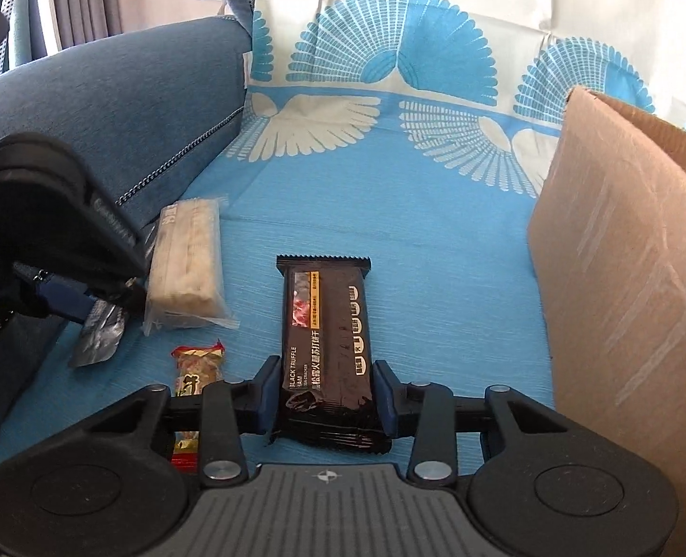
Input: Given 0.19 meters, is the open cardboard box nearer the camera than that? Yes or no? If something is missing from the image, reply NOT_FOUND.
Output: Yes.
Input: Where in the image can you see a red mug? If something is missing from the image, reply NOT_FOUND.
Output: NOT_FOUND
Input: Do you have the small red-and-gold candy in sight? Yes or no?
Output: Yes.
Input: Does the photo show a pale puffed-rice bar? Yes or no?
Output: Yes.
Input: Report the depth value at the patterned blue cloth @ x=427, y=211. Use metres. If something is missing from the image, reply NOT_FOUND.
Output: 0.285 meters.
